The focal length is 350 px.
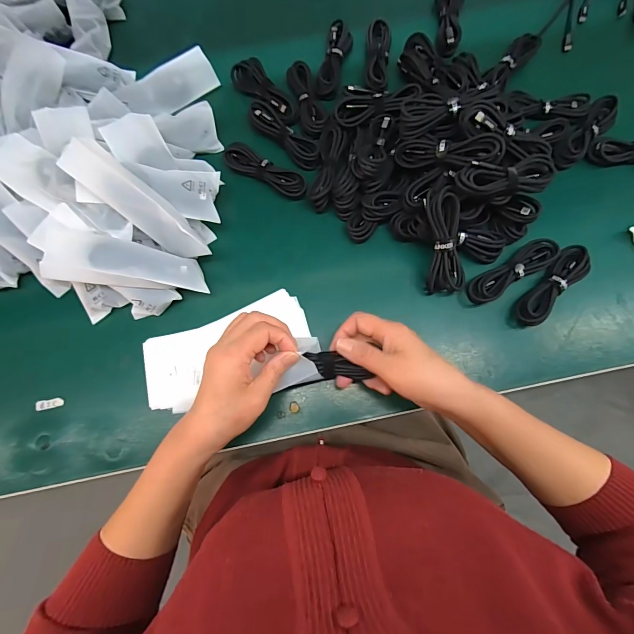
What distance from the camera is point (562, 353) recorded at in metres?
0.39

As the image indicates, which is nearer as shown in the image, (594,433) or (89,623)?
(89,623)

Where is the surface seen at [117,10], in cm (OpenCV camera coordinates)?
(-28.2, -43.4, 49.0)

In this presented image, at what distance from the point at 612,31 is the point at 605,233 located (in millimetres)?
314

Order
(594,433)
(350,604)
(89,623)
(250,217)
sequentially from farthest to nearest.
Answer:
1. (594,433)
2. (250,217)
3. (89,623)
4. (350,604)

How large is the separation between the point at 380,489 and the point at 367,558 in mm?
48

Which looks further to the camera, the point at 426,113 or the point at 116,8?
the point at 116,8

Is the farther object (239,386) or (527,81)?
(527,81)

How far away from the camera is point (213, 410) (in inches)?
11.40

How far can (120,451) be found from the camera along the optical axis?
0.37 meters

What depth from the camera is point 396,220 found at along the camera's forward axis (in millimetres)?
403

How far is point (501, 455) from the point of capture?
1.026 feet

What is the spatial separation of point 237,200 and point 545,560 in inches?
17.37

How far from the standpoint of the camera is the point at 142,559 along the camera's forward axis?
28.6cm

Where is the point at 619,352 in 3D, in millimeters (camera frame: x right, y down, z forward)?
(340, 40, 390)

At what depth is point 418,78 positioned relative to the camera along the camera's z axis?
451 mm

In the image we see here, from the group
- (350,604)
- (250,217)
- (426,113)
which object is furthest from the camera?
(250,217)

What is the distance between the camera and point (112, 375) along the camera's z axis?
385 millimetres

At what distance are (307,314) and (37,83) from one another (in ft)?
1.38

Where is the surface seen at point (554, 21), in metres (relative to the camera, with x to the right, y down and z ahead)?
(0.337, -0.420, 0.491)

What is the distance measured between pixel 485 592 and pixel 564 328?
0.31 m

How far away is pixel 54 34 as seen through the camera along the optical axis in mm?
470

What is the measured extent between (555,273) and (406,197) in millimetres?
191
